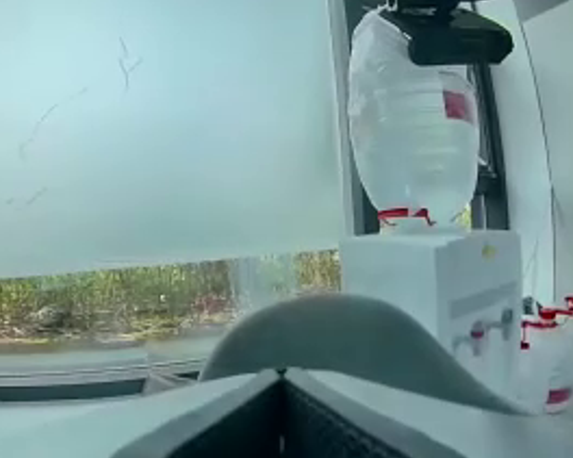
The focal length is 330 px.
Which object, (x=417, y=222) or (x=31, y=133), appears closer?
(x=417, y=222)

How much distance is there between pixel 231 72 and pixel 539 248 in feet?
5.015

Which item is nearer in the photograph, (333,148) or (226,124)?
(226,124)

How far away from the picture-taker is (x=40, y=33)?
0.798 meters

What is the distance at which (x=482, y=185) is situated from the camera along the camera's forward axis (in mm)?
1497

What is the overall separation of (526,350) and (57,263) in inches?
56.91

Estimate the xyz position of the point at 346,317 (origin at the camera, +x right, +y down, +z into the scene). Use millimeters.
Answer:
(67, 100, 359)

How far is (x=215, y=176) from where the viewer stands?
3.416 ft

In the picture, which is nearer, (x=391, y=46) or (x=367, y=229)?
(x=391, y=46)

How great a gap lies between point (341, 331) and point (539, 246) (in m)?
1.468

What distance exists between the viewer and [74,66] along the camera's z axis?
2.796ft

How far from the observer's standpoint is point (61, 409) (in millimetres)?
765

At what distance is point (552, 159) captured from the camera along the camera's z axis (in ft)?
4.052

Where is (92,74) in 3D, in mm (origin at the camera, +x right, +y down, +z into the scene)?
(-616, -486, 876)

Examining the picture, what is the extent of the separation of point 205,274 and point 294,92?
72.9 centimetres

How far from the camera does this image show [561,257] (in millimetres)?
1233

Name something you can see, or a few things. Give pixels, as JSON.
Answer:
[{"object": "water dispenser", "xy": [417, 118]}]

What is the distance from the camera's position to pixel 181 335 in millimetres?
1056
